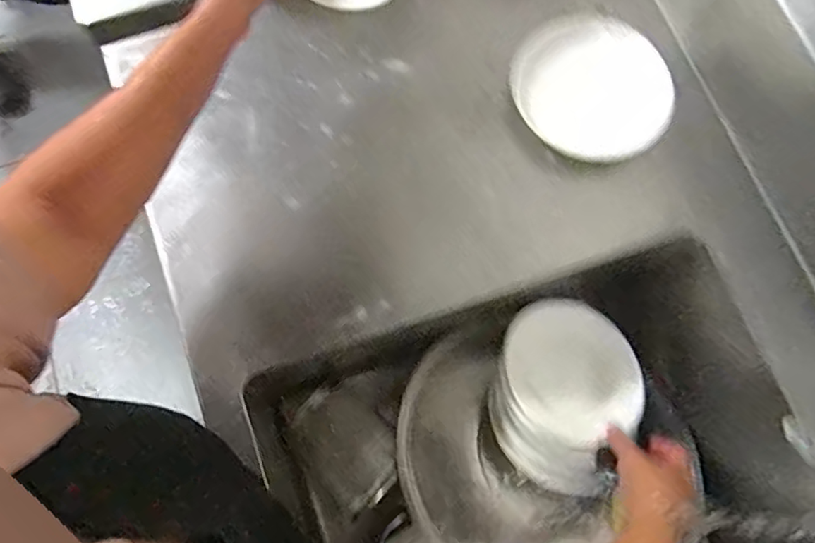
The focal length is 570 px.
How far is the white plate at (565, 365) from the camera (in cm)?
60.3
